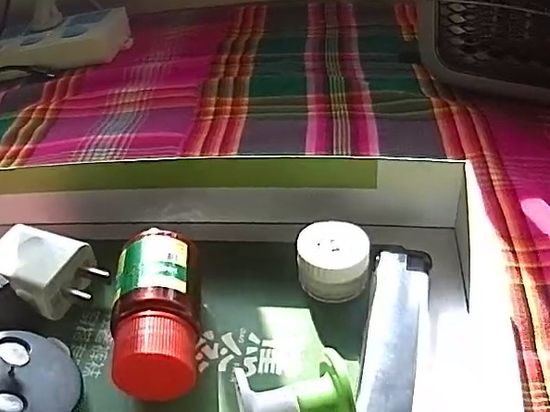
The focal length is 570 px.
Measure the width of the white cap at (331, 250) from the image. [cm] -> 2.7
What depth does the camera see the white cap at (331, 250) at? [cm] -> 20.5
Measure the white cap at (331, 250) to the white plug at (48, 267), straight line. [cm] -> 11.1
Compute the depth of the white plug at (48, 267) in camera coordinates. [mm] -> 225
